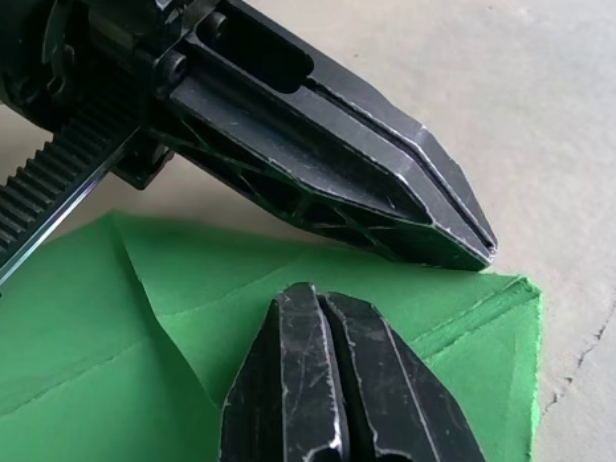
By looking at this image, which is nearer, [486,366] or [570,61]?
[486,366]

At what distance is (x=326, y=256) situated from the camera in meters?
0.12

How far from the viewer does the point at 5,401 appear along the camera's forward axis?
104mm

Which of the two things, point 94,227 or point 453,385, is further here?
point 94,227

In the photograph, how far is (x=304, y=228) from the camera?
10.6 cm

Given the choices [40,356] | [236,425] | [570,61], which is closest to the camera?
[236,425]

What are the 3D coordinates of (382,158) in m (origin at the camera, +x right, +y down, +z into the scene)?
(0.013, -0.013, 0.093)

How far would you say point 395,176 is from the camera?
93 millimetres

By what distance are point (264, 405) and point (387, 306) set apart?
0.05 m

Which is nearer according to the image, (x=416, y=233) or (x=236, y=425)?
(x=236, y=425)

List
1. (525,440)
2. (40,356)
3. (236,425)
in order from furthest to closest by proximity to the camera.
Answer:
(40,356) → (525,440) → (236,425)

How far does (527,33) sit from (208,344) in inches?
4.88

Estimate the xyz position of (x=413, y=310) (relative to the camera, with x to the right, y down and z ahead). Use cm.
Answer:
(2.1, 1.6, 10.5)

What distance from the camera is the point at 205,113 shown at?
0.300 ft

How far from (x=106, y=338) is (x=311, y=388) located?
6.3 cm

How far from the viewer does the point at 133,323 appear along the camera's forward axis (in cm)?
11.1

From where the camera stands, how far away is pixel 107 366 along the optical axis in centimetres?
10.6

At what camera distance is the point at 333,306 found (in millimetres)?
88

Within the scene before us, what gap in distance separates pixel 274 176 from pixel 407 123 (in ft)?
0.09

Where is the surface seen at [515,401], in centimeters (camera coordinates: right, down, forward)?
(3.7, 3.0, 9.2)

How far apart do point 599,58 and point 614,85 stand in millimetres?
10

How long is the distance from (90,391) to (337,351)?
5.9 cm

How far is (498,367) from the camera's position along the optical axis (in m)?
0.10
